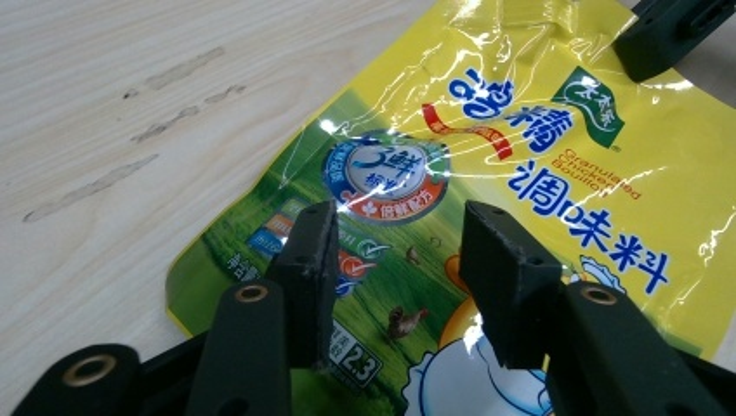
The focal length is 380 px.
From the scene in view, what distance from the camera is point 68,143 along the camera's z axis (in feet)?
0.489

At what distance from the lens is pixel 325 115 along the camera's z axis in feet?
0.546

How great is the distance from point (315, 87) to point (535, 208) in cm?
11.2

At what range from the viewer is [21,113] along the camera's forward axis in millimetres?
153

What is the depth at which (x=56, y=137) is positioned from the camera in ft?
0.491

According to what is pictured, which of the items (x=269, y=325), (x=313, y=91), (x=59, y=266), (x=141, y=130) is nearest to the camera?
(x=269, y=325)

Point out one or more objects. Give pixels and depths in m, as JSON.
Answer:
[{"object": "yellow pouch", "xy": [521, 174], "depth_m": 0.146}]

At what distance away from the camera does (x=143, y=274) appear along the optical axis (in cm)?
12.9

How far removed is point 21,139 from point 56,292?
69 mm

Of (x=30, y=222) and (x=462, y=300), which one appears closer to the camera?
(x=462, y=300)

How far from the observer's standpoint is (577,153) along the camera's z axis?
0.158 metres

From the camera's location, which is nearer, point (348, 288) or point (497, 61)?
point (348, 288)

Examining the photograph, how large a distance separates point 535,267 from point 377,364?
6.3cm

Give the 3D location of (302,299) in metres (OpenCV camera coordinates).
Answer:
(-0.012, 0.017, 0.070)

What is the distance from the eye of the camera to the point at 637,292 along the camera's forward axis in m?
0.125

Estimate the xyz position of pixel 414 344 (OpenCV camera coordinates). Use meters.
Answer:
(0.014, 0.041, 0.114)

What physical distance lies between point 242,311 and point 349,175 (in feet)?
0.217

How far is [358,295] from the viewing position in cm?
10.1
